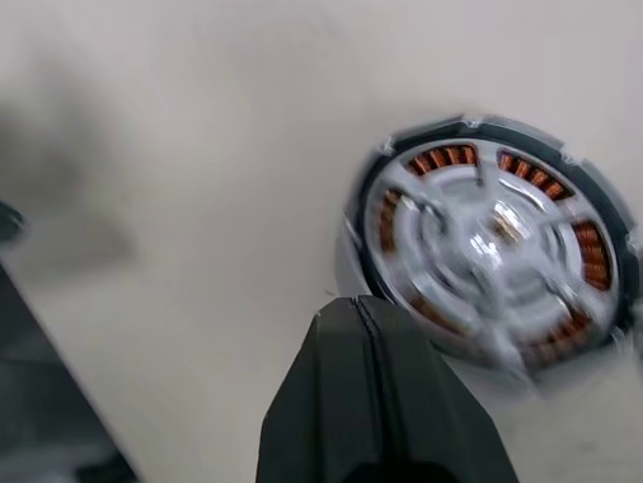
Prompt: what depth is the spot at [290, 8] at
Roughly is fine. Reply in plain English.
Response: Somewhere near 226 mm.

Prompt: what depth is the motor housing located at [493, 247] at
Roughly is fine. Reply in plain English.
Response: Somewhere near 153 mm.

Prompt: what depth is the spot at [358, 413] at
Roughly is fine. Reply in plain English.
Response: Somewhere near 62 mm.

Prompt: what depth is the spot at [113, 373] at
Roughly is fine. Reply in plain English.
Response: Somewhere near 162 mm.

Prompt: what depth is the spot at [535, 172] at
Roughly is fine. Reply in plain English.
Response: Somewhere near 164 mm.

